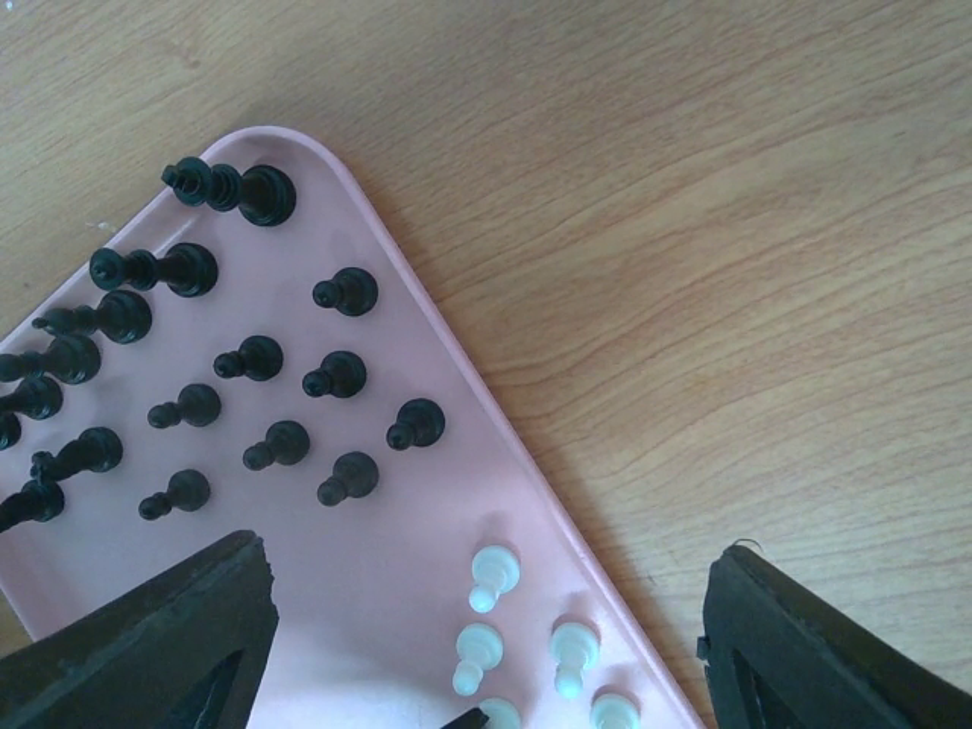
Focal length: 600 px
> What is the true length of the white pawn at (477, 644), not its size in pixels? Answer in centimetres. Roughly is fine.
That's around 2 cm.
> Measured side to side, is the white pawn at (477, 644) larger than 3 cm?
no
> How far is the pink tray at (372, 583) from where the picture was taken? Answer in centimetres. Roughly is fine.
The camera is 21 cm from the pink tray at (372, 583).
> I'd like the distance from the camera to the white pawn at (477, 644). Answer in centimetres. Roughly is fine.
Somewhere near 20 cm.
